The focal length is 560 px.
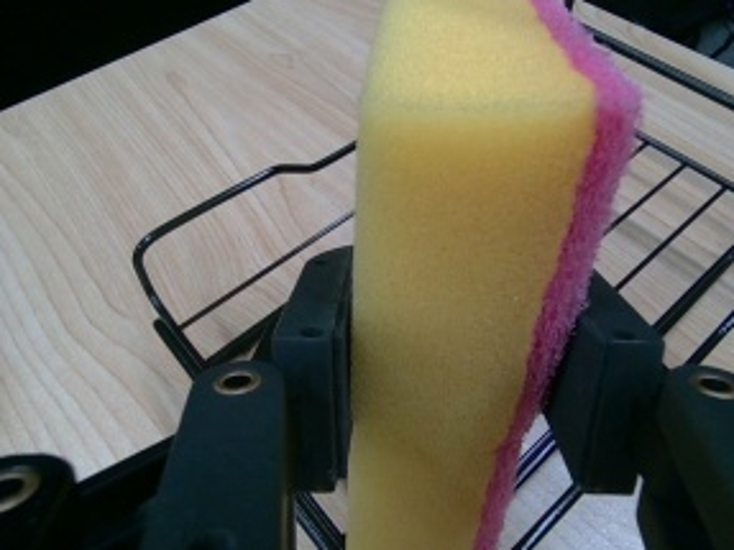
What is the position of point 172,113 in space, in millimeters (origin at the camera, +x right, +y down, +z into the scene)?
(-108, -90, 317)

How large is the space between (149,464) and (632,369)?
0.208ft

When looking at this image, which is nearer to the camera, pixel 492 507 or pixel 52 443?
pixel 492 507

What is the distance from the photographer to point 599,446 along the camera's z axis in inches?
3.03

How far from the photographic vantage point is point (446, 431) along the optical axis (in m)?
0.080

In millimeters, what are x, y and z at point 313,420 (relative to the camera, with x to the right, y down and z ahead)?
(-7, 20, 77)

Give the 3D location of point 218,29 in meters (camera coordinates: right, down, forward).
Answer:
(-0.096, -0.160, 0.367)

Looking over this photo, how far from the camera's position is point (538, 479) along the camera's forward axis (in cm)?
18.1

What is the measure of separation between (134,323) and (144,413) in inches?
1.64

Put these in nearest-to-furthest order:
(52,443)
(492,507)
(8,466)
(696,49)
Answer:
1. (8,466)
2. (492,507)
3. (52,443)
4. (696,49)

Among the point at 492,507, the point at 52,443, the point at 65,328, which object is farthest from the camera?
the point at 65,328

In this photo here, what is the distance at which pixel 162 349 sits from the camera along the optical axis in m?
0.226

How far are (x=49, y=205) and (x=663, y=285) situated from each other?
0.287 m

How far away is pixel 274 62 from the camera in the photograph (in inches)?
13.32

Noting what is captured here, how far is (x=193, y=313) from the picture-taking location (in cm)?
23.5

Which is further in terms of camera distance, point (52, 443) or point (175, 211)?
point (175, 211)

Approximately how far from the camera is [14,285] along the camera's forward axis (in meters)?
0.254

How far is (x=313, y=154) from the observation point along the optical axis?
0.287 m

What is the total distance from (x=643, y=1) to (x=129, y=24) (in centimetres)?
125.3

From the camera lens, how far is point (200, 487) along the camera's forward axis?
2.15 inches

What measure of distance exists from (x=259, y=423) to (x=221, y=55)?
33.1 cm

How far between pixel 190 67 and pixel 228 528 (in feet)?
1.122

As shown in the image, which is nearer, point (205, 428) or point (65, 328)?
point (205, 428)
